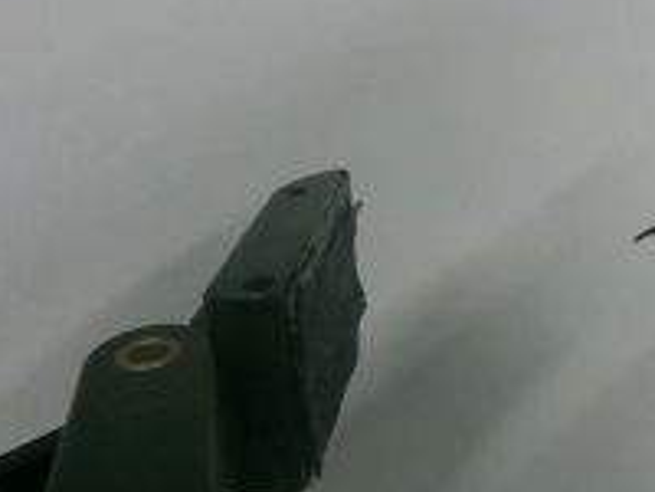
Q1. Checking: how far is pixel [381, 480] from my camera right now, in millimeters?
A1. 118

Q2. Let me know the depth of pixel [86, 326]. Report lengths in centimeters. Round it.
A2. 13

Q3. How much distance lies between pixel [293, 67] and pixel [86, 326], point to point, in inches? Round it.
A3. 2

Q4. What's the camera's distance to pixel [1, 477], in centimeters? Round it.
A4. 7

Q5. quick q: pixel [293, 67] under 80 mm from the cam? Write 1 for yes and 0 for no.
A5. 0

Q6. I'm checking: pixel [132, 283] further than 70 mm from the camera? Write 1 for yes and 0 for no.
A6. 1

